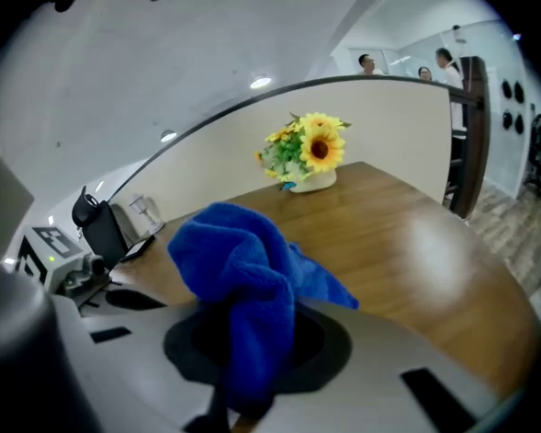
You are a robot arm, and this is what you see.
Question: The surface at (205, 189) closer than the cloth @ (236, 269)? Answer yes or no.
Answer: no

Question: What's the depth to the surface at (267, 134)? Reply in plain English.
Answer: Estimated at 38.1 centimetres.

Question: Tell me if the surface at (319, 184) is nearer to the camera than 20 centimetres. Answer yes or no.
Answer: no

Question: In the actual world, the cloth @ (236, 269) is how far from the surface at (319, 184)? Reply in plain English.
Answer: Roughly 29.4 centimetres.

